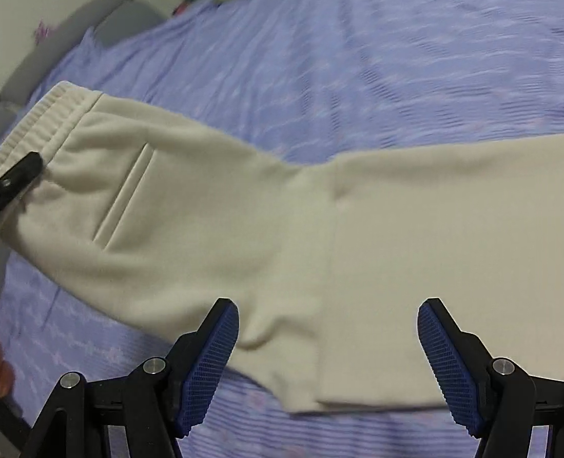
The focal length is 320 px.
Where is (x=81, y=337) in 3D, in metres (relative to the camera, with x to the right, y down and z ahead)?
(-0.358, 0.191, 0.454)

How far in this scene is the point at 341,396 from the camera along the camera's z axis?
0.756ft

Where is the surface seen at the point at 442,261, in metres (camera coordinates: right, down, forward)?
(0.140, 0.030, 0.252)

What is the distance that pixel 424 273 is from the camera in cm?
25.5

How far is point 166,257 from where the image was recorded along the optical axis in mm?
259

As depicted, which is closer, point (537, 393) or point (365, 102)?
point (537, 393)

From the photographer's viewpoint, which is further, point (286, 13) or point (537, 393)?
point (286, 13)

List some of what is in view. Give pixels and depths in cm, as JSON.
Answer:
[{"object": "purple bedsheet", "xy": [425, 42], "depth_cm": 40.5}, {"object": "cream pants", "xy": [374, 253], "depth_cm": 28.4}]

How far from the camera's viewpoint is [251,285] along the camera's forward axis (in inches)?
11.88

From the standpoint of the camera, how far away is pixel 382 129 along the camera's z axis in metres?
0.356

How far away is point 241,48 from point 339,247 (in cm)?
58.6

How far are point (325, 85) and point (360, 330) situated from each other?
13.71 inches

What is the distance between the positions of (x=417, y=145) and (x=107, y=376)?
52.6 cm

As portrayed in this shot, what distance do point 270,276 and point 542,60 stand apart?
49.4 centimetres

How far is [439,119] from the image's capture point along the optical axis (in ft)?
1.081

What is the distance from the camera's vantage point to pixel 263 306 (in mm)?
298

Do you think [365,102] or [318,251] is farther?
[365,102]

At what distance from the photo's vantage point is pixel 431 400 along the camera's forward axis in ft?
0.652
